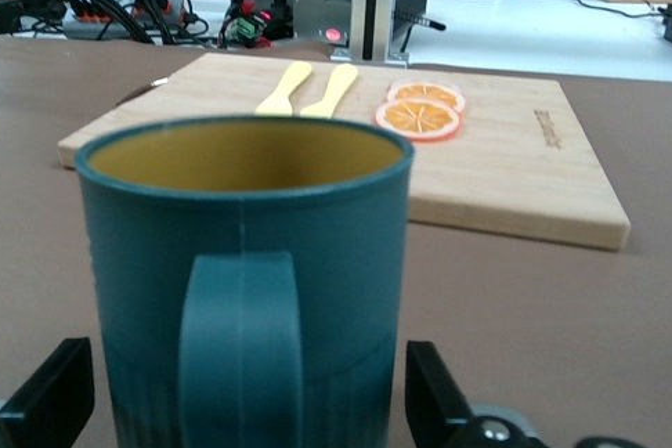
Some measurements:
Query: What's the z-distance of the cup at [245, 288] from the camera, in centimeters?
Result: 9.1 cm.
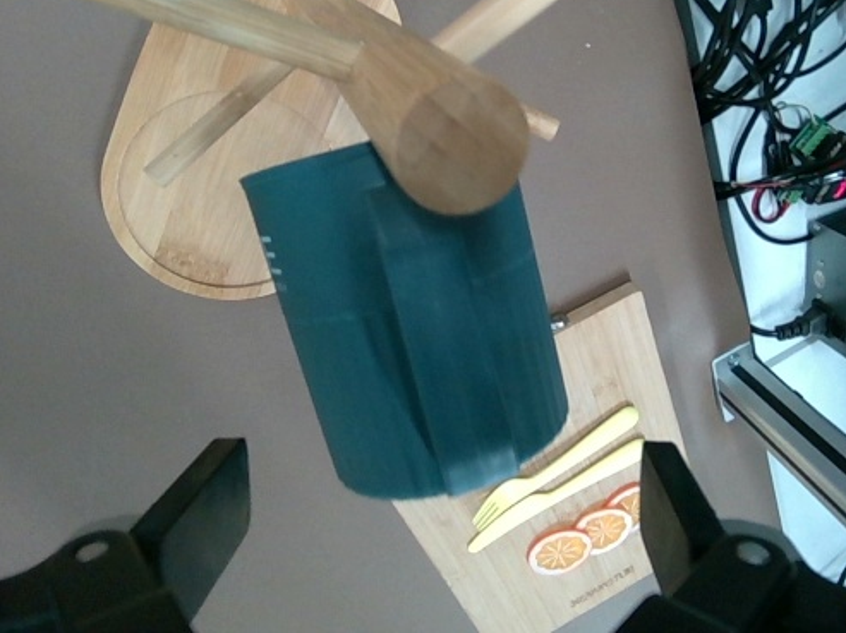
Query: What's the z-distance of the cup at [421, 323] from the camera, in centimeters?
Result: 13.1 cm.
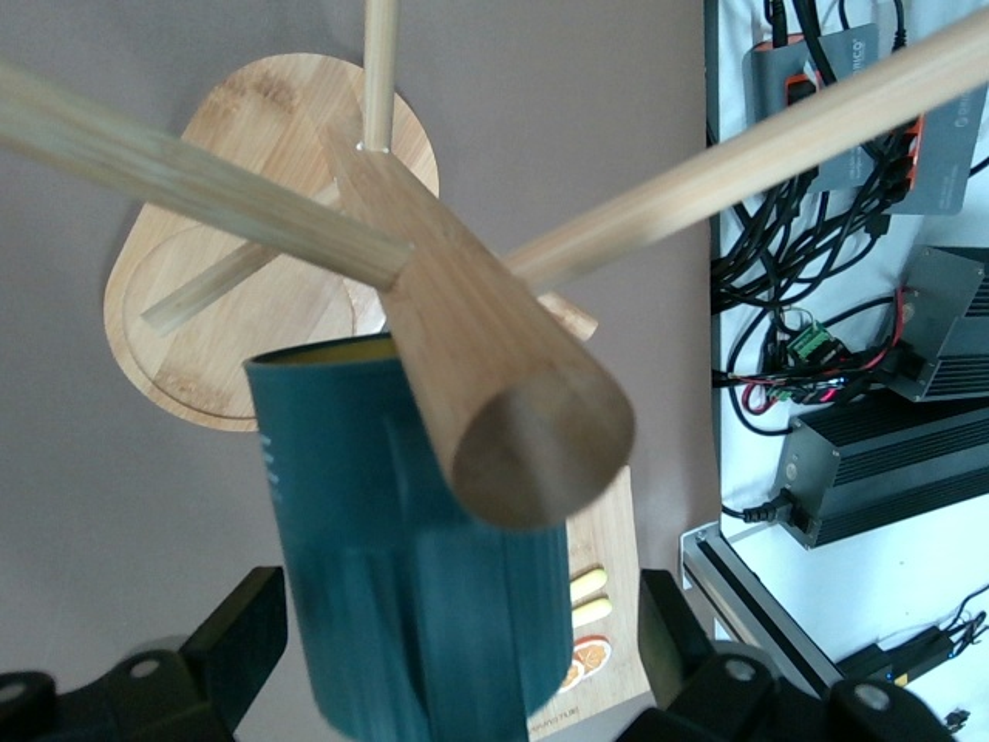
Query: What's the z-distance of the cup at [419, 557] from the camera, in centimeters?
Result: 10.3 cm.
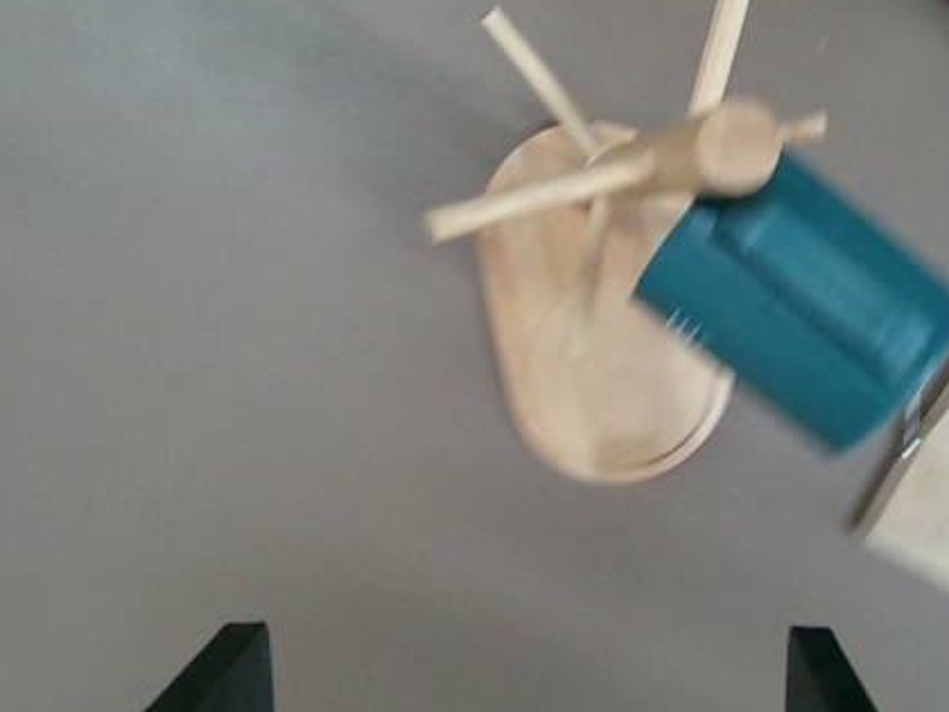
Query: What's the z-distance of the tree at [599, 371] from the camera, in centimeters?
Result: 53.0 cm.
